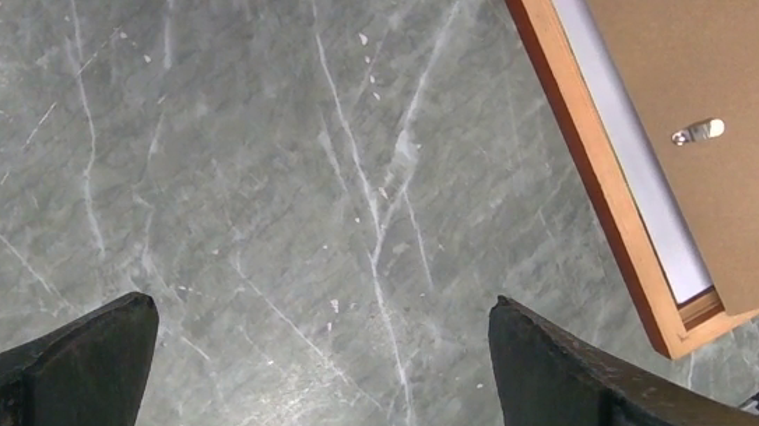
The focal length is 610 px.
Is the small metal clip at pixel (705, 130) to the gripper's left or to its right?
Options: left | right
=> right
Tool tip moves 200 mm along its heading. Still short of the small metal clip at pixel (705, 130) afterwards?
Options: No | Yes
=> No
